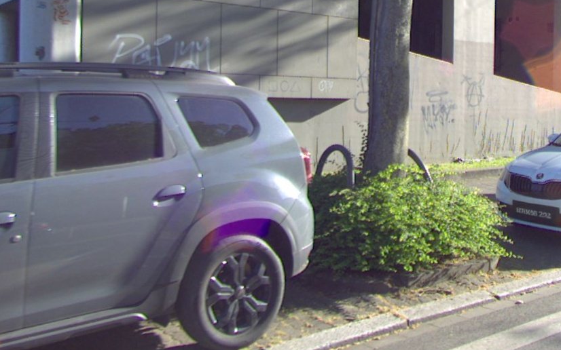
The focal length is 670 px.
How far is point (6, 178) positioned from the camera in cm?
337

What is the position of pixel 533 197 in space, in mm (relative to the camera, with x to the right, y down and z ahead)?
(2692, 232, 6999)

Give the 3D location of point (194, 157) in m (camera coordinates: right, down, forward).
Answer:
(-0.48, -0.10, 3.94)

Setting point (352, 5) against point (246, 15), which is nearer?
point (246, 15)

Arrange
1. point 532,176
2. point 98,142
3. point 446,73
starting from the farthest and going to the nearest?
point 446,73 > point 532,176 > point 98,142

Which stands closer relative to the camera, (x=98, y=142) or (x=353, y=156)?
(x=98, y=142)

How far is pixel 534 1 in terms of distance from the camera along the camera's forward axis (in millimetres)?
20043

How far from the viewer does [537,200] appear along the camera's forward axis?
22.8ft

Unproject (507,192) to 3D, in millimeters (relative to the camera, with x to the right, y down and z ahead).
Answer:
(2512, 197, 7324)

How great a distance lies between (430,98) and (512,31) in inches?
396

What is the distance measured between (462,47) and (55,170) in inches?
420

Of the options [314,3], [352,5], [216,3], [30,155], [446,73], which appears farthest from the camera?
[352,5]

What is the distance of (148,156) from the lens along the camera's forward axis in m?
3.80

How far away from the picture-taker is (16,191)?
3341mm

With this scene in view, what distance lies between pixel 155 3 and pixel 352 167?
4.27m

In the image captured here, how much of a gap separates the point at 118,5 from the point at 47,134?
5.70m

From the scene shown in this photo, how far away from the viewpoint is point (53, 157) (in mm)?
3497

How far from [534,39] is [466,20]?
340 inches

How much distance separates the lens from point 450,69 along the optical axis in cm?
1264

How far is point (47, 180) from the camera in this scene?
3444mm

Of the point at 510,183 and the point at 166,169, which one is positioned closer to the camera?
the point at 166,169

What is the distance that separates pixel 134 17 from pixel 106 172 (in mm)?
5717

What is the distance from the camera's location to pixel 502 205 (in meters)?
7.50
